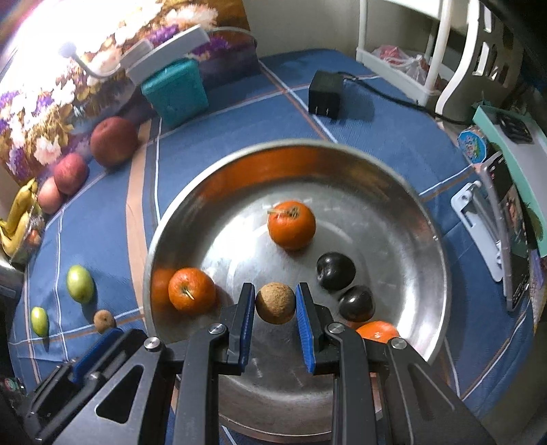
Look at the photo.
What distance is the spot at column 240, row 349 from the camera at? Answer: 2.8 inches
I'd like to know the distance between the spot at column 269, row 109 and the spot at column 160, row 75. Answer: 6.1 inches
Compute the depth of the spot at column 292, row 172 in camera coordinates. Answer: 7.1 inches
